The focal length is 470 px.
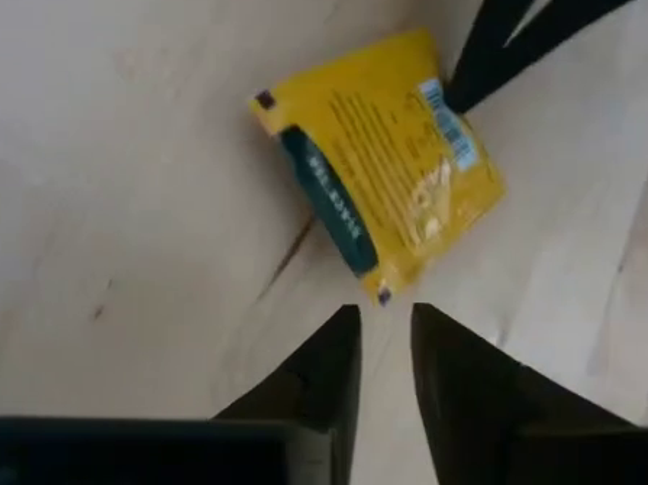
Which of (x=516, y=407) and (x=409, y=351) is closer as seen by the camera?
(x=516, y=407)

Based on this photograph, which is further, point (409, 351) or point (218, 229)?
point (409, 351)

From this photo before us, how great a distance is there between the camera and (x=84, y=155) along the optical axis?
0.11 metres

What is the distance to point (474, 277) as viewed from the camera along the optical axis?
16.9cm

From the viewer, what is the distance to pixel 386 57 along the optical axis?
0.475ft

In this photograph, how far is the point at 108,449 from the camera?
36mm

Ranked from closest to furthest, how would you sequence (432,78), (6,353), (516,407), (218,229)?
(516,407), (6,353), (218,229), (432,78)

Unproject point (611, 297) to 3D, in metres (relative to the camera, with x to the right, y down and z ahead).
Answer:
(0.126, 0.024, 0.204)

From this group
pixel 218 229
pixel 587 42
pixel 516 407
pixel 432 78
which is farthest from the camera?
pixel 587 42

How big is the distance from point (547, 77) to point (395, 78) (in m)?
0.08

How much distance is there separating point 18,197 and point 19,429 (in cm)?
9.0

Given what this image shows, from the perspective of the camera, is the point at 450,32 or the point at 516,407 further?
the point at 450,32

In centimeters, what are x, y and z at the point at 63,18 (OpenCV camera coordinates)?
(-6.3, -5.4, 11.3)

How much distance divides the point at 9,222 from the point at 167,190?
1.42 inches

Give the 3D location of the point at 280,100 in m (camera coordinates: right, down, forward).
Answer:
(-0.012, -0.038, 0.127)

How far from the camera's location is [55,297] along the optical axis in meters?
0.11

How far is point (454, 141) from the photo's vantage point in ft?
0.51

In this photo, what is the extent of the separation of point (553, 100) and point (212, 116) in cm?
14.0

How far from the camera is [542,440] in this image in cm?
4.8

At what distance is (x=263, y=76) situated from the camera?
0.14 metres

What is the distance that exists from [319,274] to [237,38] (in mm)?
72

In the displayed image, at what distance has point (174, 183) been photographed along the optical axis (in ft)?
0.41
